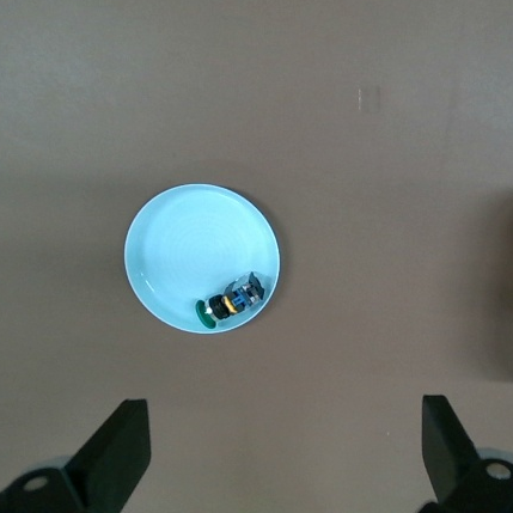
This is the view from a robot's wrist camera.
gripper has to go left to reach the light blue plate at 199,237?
Yep
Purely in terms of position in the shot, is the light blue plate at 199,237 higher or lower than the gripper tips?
Higher
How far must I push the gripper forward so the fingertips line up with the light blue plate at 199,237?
16.1in
